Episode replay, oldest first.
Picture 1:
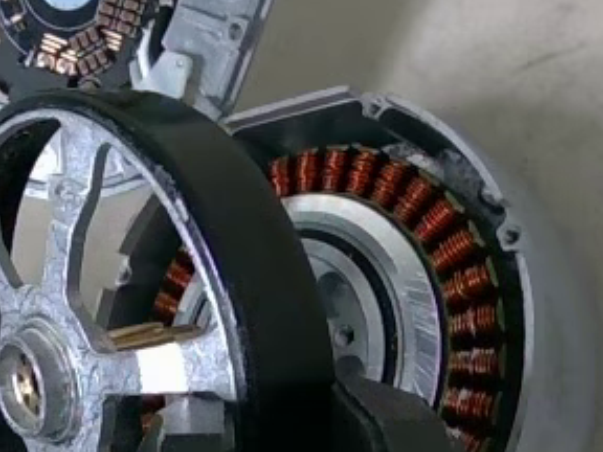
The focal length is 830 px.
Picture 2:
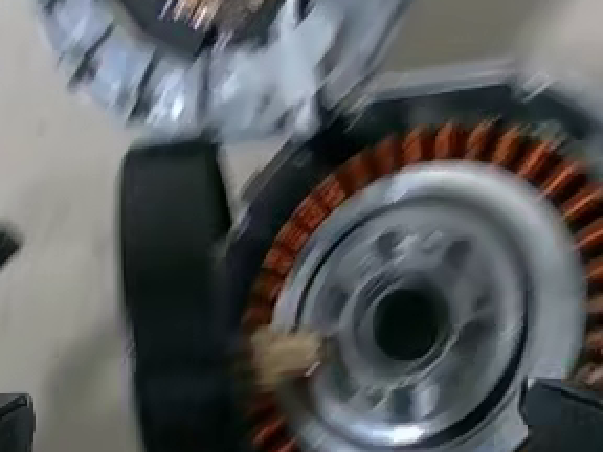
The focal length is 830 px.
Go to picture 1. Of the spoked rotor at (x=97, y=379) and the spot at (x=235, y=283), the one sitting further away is the spoked rotor at (x=97, y=379).
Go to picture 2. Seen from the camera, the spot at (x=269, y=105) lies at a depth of 6.8 inches.
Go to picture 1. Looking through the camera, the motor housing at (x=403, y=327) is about 5.2 inches away.
